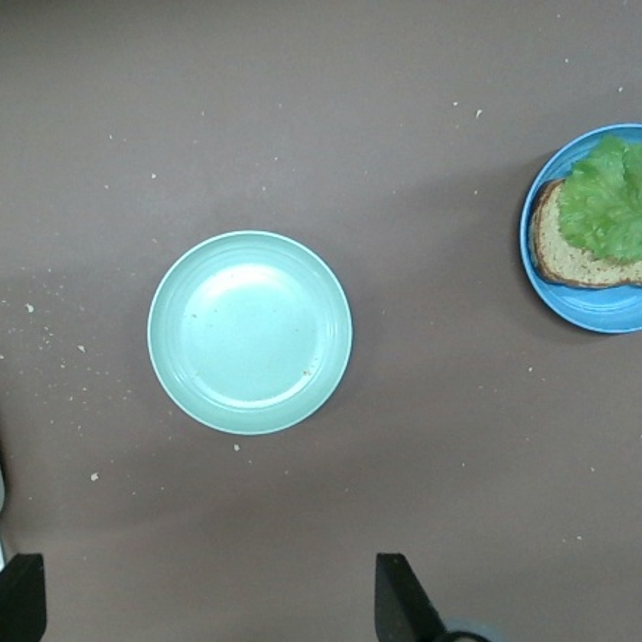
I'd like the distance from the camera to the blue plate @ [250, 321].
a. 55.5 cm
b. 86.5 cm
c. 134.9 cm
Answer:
a.
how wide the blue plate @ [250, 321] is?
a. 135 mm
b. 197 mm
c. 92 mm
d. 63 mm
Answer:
b.
